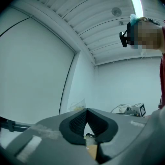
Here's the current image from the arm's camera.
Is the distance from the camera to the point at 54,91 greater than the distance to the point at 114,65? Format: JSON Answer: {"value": false}
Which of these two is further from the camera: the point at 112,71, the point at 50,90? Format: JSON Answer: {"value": "point at 112,71"}
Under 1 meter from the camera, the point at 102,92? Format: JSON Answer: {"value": false}
